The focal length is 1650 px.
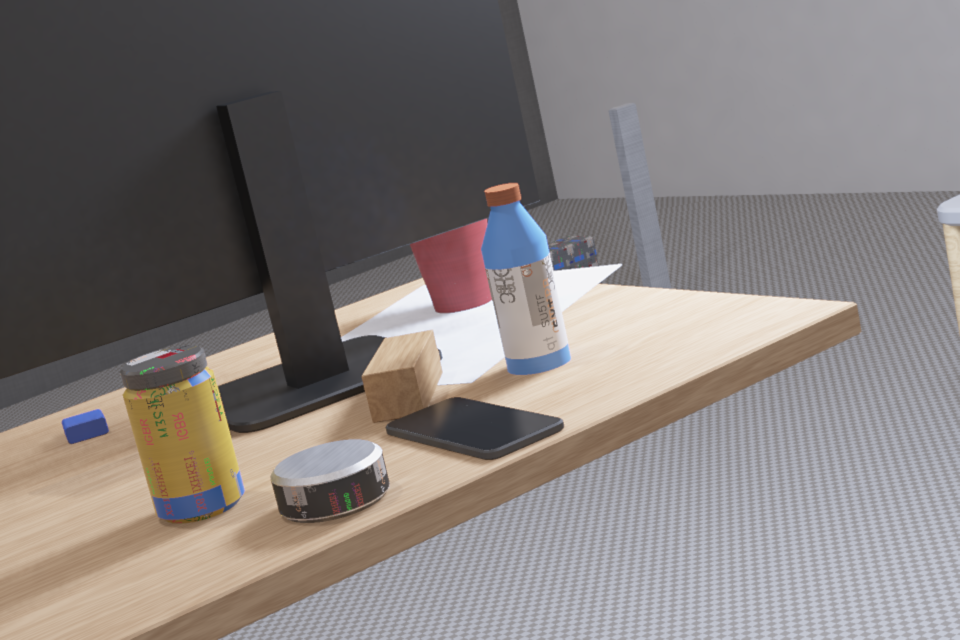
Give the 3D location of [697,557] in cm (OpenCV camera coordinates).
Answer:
(35.2, 38.4, 266.2)

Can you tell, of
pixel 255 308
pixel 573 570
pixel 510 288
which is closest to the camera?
pixel 510 288

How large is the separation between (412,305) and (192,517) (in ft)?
2.009

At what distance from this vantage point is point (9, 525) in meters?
1.351

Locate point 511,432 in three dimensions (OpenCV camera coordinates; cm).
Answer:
(2.4, 8.7, 127.4)

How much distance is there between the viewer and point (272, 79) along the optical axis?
152.1 cm

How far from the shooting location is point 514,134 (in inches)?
65.59

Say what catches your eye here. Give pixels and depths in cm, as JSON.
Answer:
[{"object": "jar", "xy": [181, 434], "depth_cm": 123.4}, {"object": "cup", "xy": [454, 268], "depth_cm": 172.3}]

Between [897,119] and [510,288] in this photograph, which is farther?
[897,119]

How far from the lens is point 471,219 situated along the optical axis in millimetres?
1648

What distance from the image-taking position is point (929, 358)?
11.115 ft

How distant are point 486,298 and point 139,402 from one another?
0.586 metres

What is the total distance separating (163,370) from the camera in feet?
4.020

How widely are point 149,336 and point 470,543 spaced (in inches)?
93.53

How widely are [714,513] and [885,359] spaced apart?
0.801 meters

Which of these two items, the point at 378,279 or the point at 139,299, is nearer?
the point at 139,299

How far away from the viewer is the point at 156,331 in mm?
5079

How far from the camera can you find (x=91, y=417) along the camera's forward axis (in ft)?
5.145
